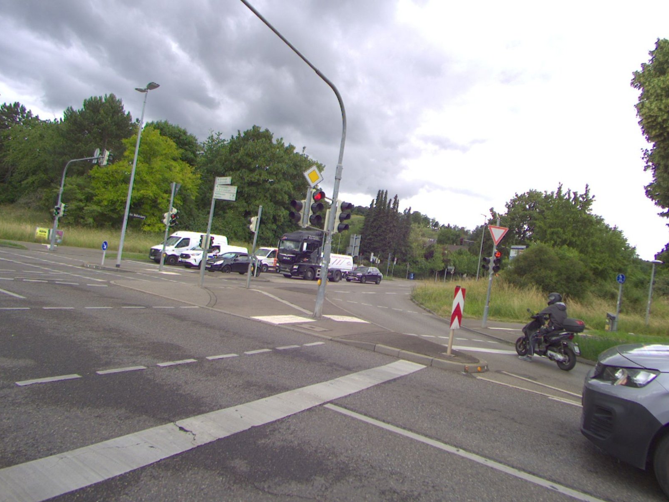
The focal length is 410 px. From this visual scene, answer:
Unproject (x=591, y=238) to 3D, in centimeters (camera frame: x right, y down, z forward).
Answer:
(2002, -96, 3085)

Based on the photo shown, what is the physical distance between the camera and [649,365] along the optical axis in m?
3.25

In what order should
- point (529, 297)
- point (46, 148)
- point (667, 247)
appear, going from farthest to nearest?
1. point (46, 148)
2. point (667, 247)
3. point (529, 297)

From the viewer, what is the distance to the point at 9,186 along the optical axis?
187ft

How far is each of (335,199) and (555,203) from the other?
29369 millimetres

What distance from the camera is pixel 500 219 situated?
4214cm

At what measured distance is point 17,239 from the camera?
31927 mm

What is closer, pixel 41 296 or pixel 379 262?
pixel 41 296

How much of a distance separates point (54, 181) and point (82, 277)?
42.9m

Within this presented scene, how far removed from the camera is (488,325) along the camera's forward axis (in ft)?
54.9

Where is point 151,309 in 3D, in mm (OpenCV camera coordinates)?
(-3951, 1232, 9198)

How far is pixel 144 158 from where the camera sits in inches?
1929

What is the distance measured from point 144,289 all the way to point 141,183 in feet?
131

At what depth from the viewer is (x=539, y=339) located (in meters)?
9.43

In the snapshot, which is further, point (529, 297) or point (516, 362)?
point (529, 297)

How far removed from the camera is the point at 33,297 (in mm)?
8920

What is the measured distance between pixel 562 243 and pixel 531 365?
87.9ft

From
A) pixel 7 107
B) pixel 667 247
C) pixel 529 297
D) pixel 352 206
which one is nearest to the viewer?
pixel 352 206

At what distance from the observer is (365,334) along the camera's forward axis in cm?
916

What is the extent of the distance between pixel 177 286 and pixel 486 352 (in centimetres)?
1026

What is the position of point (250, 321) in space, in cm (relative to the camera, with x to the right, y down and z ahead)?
(-185, 151, 930)

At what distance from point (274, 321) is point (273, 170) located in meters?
47.7

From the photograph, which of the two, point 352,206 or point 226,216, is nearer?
point 352,206
